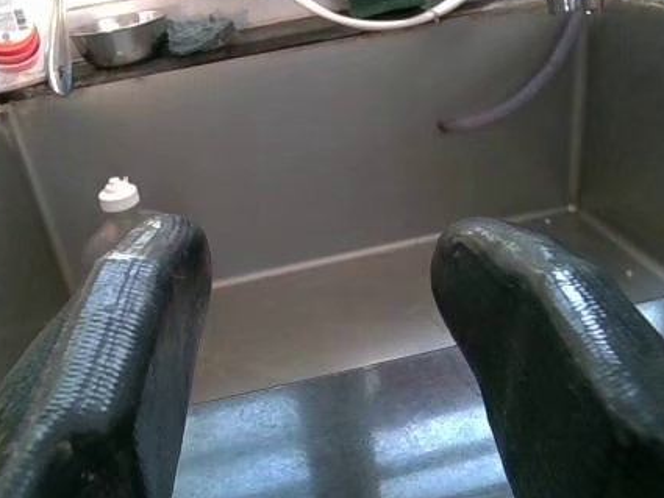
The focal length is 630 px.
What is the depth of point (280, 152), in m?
0.565
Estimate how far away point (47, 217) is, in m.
0.547
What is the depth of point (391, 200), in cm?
60.2
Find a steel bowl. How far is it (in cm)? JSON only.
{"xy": [122, 38], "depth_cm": 50.9}
